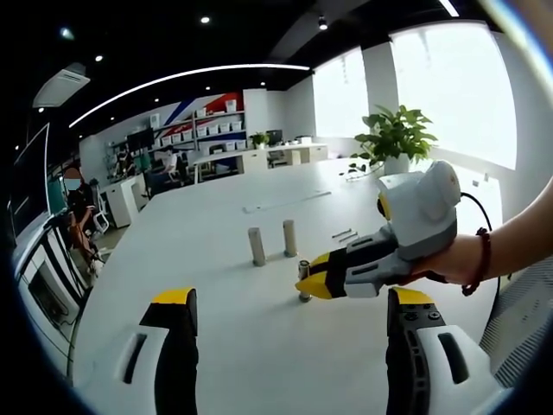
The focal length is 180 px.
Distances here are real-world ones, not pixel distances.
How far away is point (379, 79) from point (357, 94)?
2.467ft

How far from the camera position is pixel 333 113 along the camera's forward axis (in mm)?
3625

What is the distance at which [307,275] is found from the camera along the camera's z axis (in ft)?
0.67

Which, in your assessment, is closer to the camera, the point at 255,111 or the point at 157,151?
the point at 157,151

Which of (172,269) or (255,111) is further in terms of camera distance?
(255,111)

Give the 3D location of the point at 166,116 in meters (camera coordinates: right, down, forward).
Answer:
(-3.416, -2.653, 3.820)

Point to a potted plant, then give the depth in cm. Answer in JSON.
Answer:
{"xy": [394, 138], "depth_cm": 65.9}

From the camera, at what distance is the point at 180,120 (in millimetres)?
4059

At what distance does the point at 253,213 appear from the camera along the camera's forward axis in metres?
0.50

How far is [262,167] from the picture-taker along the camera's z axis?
2.97 meters

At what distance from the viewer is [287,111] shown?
544.1cm

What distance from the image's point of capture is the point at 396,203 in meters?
0.12

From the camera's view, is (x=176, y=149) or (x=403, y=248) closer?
(x=403, y=248)

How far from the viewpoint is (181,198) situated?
0.72 metres

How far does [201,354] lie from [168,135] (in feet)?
17.88

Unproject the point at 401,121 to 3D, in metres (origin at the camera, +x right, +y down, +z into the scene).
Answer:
(0.528, -0.412, 0.656)

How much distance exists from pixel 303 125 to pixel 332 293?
527.0cm

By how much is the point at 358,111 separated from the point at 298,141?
152.7 cm
